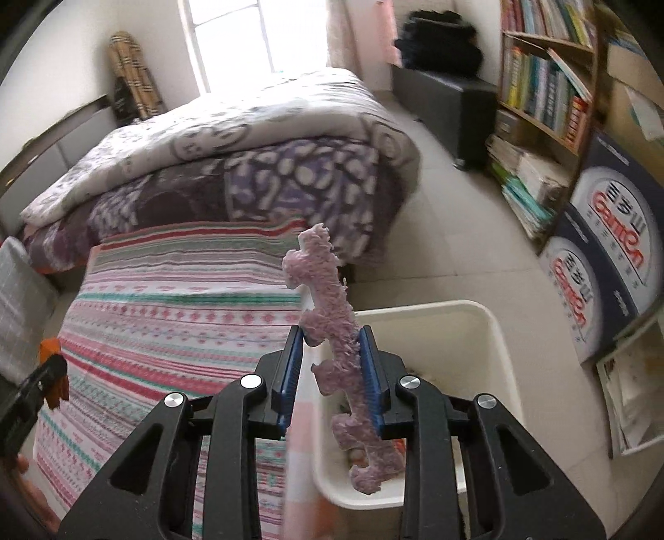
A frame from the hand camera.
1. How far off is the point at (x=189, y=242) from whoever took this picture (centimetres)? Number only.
42.8
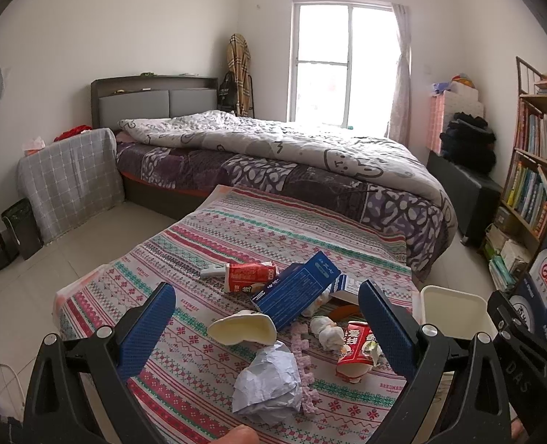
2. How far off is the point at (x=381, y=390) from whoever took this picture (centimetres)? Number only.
22.4
